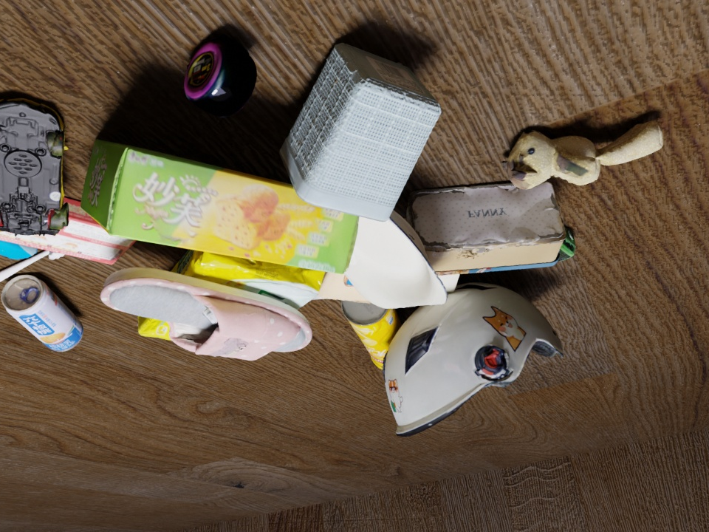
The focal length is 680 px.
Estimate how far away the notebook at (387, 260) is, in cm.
86.1
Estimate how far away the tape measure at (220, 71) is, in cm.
53.2
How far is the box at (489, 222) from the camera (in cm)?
76.5
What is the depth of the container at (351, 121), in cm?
56.5
